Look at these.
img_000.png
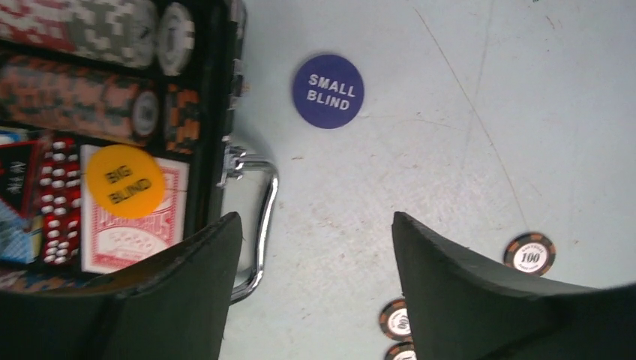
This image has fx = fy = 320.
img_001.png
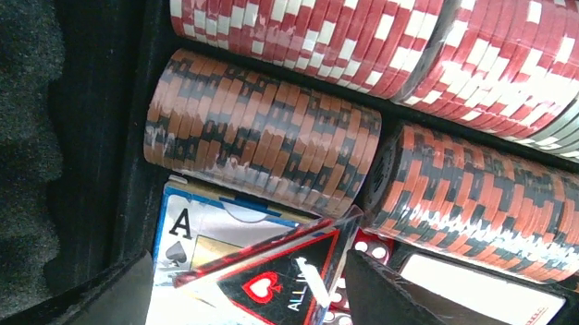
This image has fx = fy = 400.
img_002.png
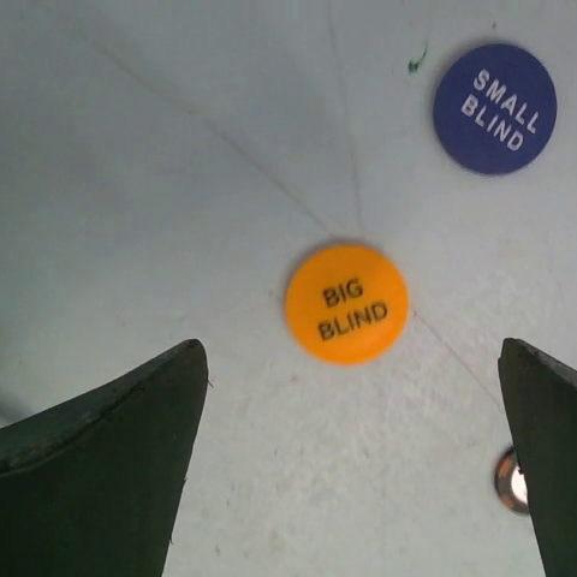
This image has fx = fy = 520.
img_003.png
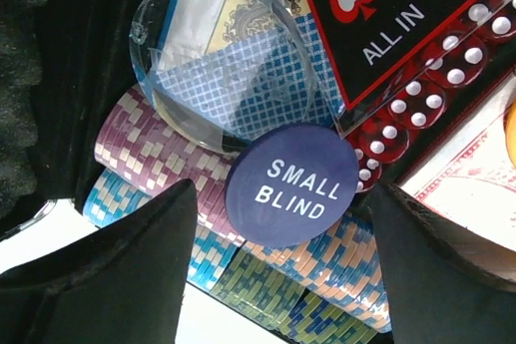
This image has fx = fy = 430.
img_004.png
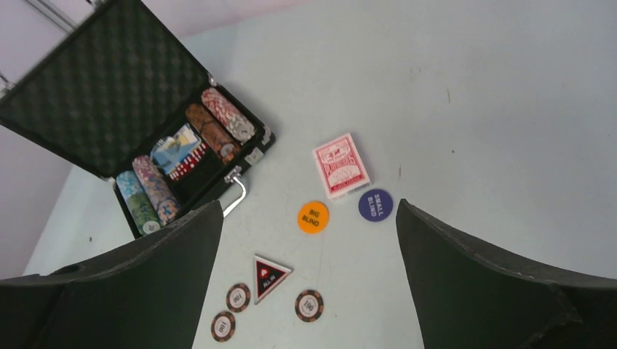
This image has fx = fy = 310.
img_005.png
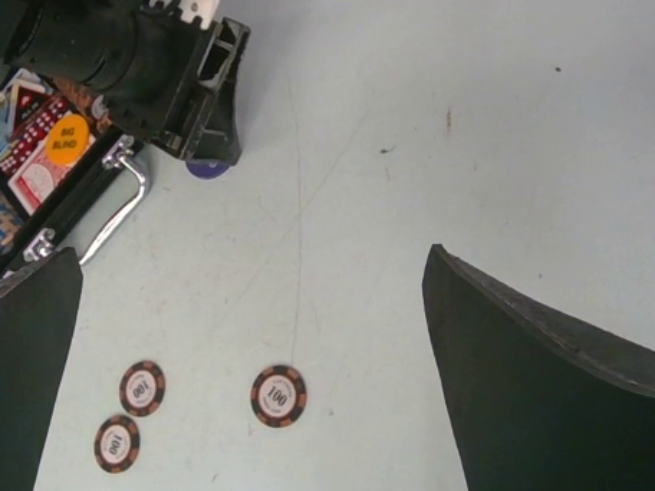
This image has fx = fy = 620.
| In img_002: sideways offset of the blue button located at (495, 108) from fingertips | Right by 5.4 cm |
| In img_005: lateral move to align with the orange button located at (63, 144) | Left by 17.0 cm |
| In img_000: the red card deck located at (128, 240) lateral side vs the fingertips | Left |
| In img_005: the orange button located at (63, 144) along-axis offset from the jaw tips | 30.6 cm |
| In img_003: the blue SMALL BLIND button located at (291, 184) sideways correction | Right by 0.3 cm |
